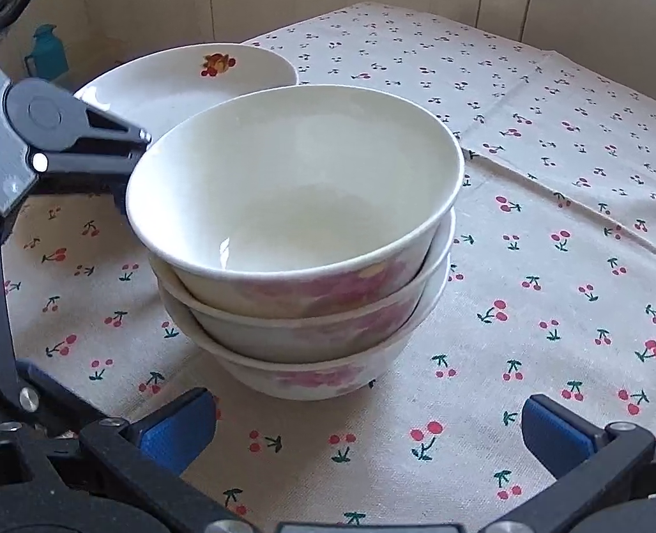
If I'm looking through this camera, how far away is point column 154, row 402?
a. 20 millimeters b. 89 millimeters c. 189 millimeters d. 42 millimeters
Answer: c.
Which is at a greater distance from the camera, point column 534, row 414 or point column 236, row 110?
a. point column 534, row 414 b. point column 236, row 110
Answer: b.
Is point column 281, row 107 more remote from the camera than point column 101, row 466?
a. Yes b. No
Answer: a.
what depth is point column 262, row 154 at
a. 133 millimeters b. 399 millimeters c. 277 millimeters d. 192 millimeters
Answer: d.
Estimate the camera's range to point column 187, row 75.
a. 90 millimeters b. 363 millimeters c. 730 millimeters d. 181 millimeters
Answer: b.
